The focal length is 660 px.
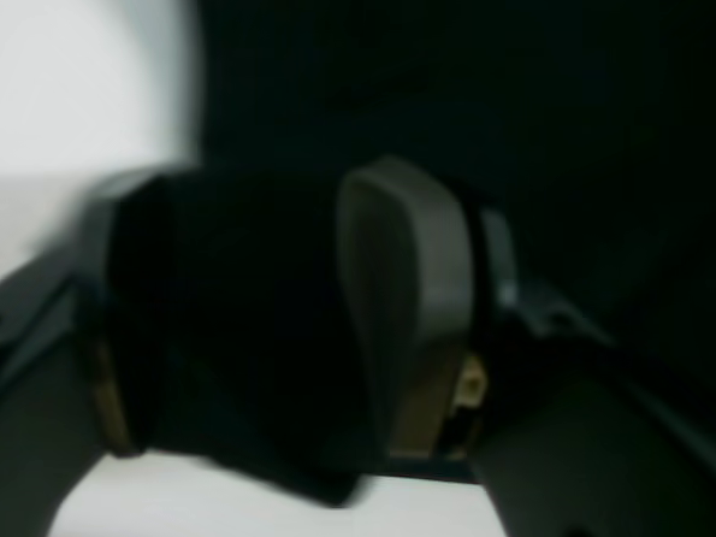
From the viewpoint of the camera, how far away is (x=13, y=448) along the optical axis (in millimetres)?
73

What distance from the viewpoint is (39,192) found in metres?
0.17

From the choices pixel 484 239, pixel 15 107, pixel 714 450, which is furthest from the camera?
pixel 15 107

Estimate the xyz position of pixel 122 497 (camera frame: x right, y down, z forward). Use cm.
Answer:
(-7.5, 7.2, 20.0)

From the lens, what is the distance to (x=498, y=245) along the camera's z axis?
0.290ft

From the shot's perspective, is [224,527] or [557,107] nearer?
[557,107]

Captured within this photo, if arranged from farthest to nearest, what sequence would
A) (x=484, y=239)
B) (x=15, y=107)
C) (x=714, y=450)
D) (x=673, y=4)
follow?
(x=15, y=107) > (x=673, y=4) > (x=484, y=239) > (x=714, y=450)

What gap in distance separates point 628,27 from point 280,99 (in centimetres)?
6.8

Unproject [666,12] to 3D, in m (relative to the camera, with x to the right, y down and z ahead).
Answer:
(0.055, -0.046, 0.123)

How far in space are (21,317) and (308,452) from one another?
11.2 cm

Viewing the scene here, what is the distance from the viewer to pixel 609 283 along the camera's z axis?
0.14 m

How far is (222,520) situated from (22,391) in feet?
0.44

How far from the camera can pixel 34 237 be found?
179mm

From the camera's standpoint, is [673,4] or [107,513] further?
[107,513]

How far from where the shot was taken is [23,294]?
0.09m

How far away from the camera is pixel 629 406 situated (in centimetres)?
6.9

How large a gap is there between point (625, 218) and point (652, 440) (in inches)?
3.04

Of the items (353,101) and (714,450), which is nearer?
(714,450)

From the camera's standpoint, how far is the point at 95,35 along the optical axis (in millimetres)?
156

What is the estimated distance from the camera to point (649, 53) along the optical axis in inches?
4.97

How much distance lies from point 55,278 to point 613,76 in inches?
4.16

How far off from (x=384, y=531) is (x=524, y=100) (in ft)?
0.39

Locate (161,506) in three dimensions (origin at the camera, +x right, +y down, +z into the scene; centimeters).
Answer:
(-6.1, 7.3, 19.7)
